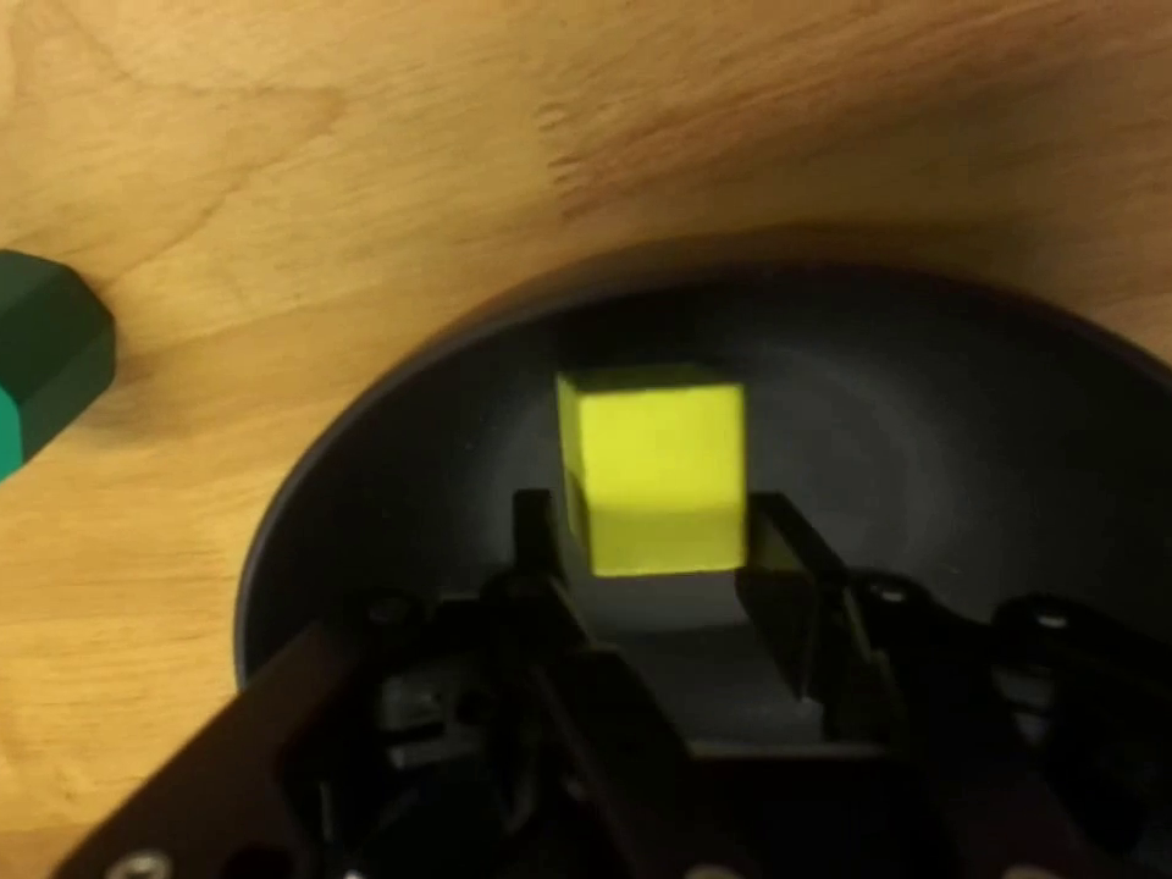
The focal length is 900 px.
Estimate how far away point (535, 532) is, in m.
0.147
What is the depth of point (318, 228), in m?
0.185
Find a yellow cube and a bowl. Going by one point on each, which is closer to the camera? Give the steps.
Yellow cube: at (665, 476), depth ≈ 15.5 cm
Bowl: at (839, 440), depth ≈ 19.1 cm
Compare the depths: 15.5 < 19.1
Closer to the camera: yellow cube
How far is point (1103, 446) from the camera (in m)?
0.146
